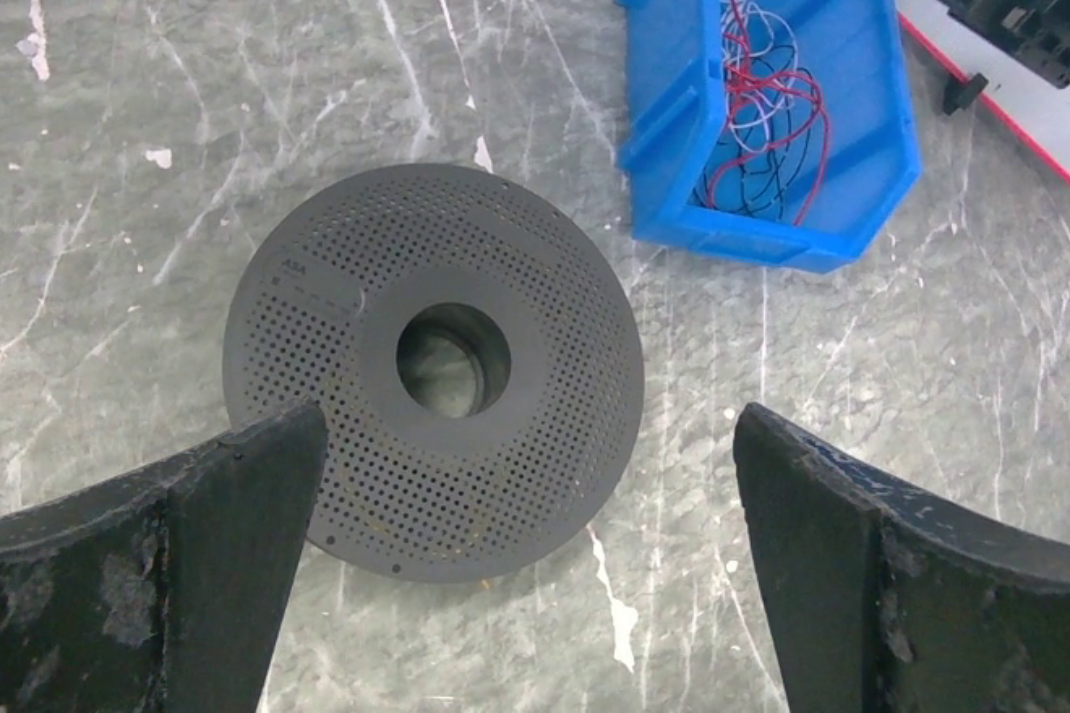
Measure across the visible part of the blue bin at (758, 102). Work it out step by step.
Real size: about 17.4 cm
Opposite edges: (630, 105), (909, 100)
Apparent size = sqrt((909 - 630)^2 + (105 - 100)^2) = 279 px
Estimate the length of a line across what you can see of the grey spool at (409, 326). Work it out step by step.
Real size: about 19.7 cm
Opposite edges: (321, 191), (554, 548)
Apparent size = sqrt((554 - 321)^2 + (548 - 191)^2) = 426 px
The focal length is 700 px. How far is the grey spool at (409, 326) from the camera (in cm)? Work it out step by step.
Distance = focal length * real size / apparent size = 700 * 19.7 / 426 = 32.4 cm
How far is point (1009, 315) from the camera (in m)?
0.593
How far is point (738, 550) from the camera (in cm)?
43.5
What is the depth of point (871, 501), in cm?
8.9
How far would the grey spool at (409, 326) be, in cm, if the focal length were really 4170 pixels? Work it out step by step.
Distance = focal length * real size / apparent size = 4170 * 19.7 / 426 = 192.8 cm
